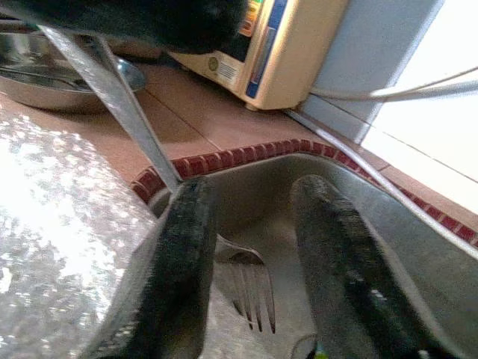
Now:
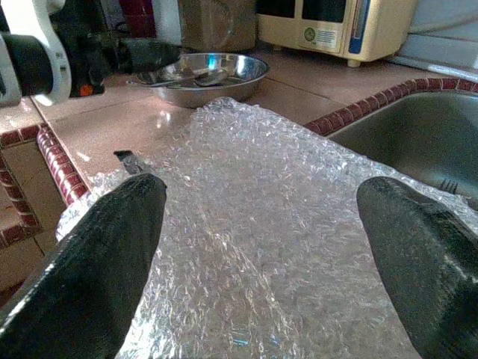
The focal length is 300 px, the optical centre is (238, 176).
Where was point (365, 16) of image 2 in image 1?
[264, 64]
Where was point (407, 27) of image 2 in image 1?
[308, 87]
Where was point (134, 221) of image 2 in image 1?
on the gripper
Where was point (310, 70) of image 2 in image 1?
[205, 101]
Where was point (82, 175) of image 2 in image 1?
out of view
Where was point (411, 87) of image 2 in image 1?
[296, 147]
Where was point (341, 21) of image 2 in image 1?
[243, 61]
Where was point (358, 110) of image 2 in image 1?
[231, 158]
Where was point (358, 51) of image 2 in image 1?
[254, 96]
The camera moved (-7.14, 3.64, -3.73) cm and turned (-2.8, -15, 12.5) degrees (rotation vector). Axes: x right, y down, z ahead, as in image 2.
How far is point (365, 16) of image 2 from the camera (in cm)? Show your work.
Same point in image 1: (264, 64)
Lens distortion: small
With the camera's turn undone = (264, 64) rotated by (2.8, 15, -12.5) degrees = (318, 29)
Shift in x = 318 − 365 = -47 px
Pixels from centre = 318 − 238 = 80 px
Depth = (focal length × move right − pixels from centre × move ahead) ÷ shift = (300 × (-7.14) − 80 × (-3.73)) ÷ (-47) = (-2142 − (-298.4)) ÷ (-47) = -1843.6 ÷ (-47) = 39.2 cm
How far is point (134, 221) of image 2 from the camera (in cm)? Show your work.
Same point in image 1: it moves with the camera, so can't triangulate
Depth by eye ≈ 7.6 cm
